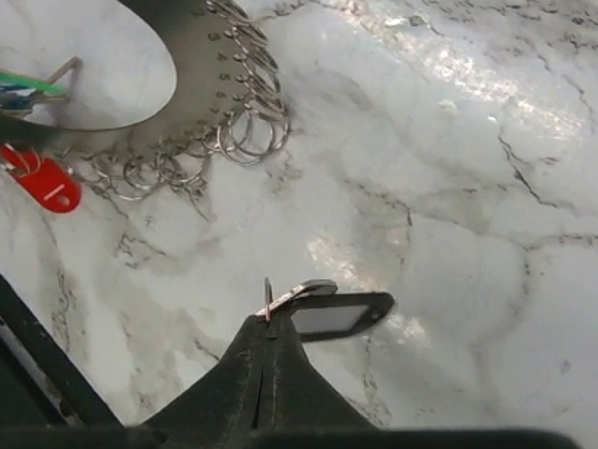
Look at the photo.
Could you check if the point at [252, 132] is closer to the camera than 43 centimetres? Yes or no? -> yes
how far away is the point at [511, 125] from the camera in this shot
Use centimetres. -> The camera is 18.6 centimetres from the point at [511, 125].
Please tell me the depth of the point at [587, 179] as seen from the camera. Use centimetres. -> 17.5 centimetres or so.
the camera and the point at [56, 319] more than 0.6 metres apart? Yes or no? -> no
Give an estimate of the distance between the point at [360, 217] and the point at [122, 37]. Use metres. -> approx 0.146 metres
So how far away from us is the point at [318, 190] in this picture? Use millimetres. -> Roughly 218 millimetres from the viewpoint.
